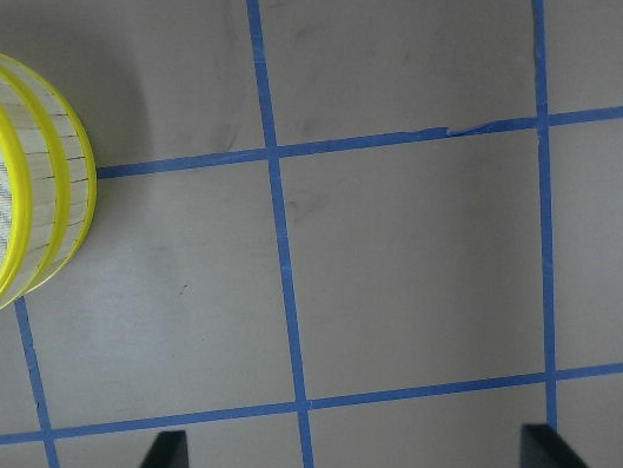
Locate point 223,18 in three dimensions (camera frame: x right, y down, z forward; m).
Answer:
(-0.072, -0.177, 0.447)

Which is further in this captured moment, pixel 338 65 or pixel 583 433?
pixel 583 433

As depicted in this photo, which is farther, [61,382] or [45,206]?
[61,382]

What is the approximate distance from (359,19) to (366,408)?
347mm

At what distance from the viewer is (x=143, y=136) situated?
0.464 m

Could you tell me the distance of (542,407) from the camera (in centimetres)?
51.4

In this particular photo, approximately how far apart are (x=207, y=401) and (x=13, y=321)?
190mm

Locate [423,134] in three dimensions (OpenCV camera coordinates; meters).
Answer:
(0.096, -0.085, 0.466)

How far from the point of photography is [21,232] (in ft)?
1.173

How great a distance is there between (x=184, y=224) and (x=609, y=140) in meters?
0.376

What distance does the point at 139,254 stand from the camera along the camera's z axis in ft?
1.583

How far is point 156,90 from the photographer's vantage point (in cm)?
45.7

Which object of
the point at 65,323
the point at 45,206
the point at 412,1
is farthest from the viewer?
the point at 65,323

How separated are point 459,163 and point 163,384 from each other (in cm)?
33.6

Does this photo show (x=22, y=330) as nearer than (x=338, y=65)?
No

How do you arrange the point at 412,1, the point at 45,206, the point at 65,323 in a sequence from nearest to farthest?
the point at 45,206
the point at 412,1
the point at 65,323

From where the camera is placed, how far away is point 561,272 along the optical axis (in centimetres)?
49.0

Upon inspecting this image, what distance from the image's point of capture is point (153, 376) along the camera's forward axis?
1.655ft

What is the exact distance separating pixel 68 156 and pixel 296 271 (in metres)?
0.208

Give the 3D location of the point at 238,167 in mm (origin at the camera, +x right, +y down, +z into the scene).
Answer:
(-63, -57, 470)

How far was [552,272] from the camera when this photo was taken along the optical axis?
1.608ft

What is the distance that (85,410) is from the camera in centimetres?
51.0

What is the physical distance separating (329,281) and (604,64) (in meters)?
0.298
